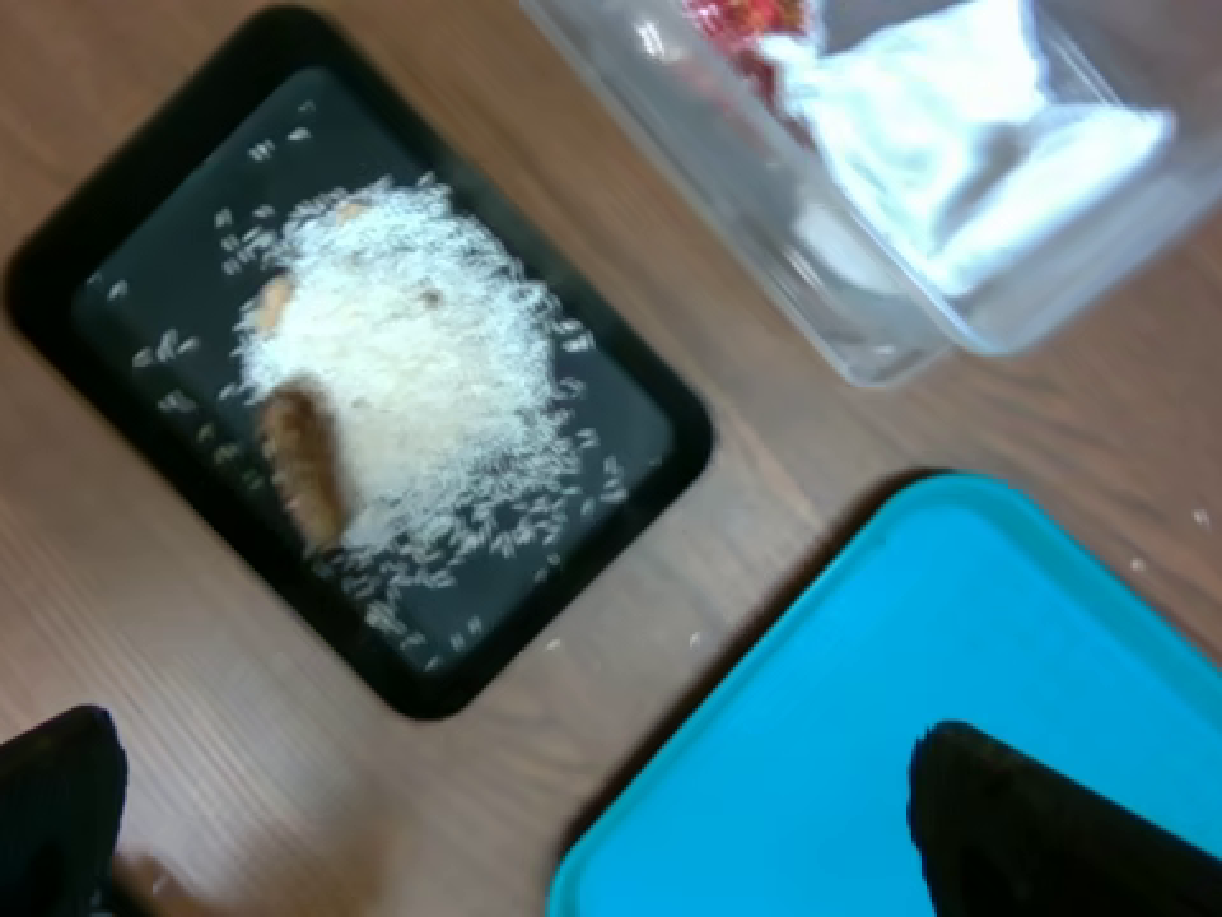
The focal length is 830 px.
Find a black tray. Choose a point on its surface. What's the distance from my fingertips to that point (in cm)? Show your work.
Where the fingertips would meet: at (516, 754), depth ≈ 9.5 cm
Black tray: at (126, 291), depth ≈ 37.8 cm
Forward = object depth − fingertip depth = 37.8 − 9.5 = 28.3 cm
Right of the fingertips ≈ -18.2 cm
Down from the fingertips ≈ -11.2 cm
Straight-line distance = √(forward² + right² + down²) = √(28.3² + (-18.2)² + (-11.2)²) = 35.5 cm
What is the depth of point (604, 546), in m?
0.39
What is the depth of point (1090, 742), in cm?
39.2
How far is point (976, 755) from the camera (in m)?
0.08
